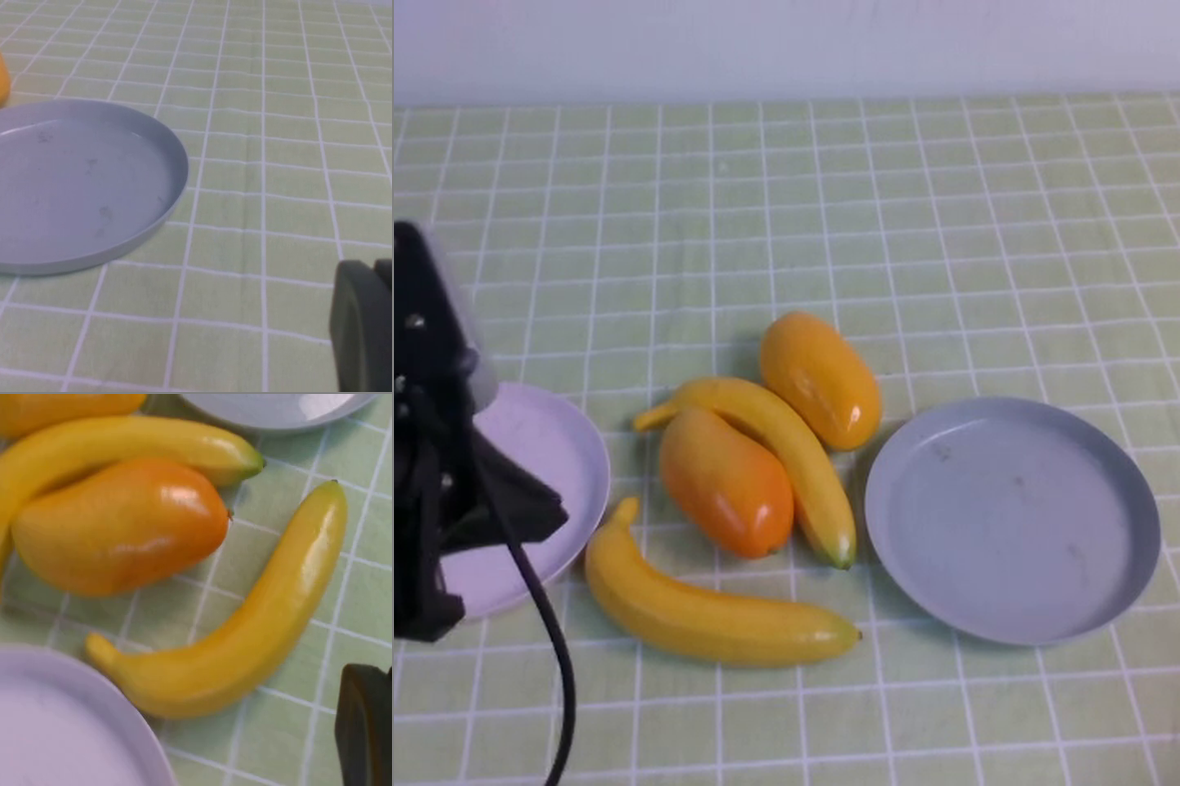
Q1. From where this photo was taken, how far away is the grey plate at x=49, y=183 in centimetres? No need to be exact. Reply in plain English.
A1. Somewhere near 36 cm.

Q2. depth from camera for the spot at pixel x=77, y=205
Use centimetres. No need to be exact. Reply in plain English.
A2. Close to 34 cm.

Q3. what is distance of the spot at pixel x=301, y=204 to the camera
Use centimetres. No need to be exact. Reply in plain English.
A3. Somewhere near 36 cm.

Q4. Tell me the distance between the camera and the spot at pixel x=381, y=153. Use centimetres. No need to be exact. Reply in plain English.
A4. It's 41 cm away.

Q5. At what distance from the camera does the spot at pixel x=22, y=269 appear in centimetres? No need to be exact. Reply in plain English.
A5. Its depth is about 28 cm.

Q6. What's the depth of the spot at pixel x=56, y=358 in this frame in centimetres? No need to be exact. Reply in plain English.
A6. I'd say 26 cm.

Q7. What distance separates the spot at pixel x=249, y=321 from the camera in centimetres? No need to be exact. Reply in plain English.
A7. About 28 cm from the camera.

Q8. How much distance separates the camera from the spot at pixel x=271, y=277 in centimetres? No need to be exact. Reply in plain English.
A8. Roughly 30 cm.

